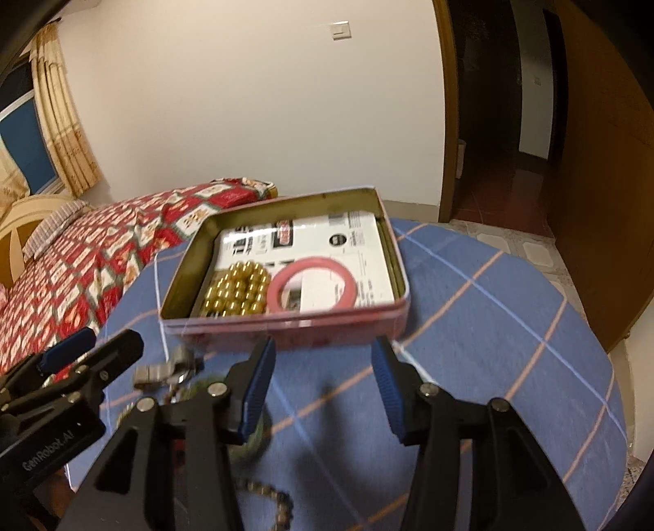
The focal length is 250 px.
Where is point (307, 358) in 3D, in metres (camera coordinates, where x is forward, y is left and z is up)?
(0.184, 0.009, -0.060)

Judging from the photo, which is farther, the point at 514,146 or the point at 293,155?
the point at 514,146

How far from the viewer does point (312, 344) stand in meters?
0.182

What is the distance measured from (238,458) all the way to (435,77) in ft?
4.273

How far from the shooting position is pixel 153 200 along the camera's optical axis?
2.044ft

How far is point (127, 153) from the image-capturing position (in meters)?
1.573

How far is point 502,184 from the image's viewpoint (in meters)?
1.527

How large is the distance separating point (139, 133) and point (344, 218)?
2191 mm

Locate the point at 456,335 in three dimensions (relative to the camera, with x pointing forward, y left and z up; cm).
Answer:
(16.9, -10.6, -4.3)

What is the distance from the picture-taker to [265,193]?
0.528m

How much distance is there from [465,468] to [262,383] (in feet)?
0.450

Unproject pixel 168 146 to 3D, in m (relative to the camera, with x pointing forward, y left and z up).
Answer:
(1.438, 1.133, 0.997)

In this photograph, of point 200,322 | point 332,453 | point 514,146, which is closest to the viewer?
point 332,453

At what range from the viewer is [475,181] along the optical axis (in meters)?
1.578

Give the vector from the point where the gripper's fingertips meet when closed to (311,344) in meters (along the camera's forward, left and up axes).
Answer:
(0.053, 0.007, -0.012)

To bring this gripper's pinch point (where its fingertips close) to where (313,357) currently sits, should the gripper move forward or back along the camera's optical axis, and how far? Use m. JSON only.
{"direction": "forward", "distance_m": 0.055}

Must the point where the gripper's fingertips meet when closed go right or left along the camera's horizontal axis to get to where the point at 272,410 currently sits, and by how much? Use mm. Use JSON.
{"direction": "left", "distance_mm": 35}

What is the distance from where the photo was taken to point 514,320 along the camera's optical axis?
0.158 meters

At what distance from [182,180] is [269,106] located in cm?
99.3

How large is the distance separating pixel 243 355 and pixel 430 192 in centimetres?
129.7

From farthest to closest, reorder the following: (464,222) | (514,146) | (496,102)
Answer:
(514,146) → (496,102) → (464,222)

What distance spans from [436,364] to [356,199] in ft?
0.601

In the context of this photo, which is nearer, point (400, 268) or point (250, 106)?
point (400, 268)

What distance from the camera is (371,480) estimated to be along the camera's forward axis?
11.3cm

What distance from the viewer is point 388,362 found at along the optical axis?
9.5 cm

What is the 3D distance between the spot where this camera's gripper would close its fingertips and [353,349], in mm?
61

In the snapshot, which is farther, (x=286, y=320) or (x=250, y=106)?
(x=250, y=106)
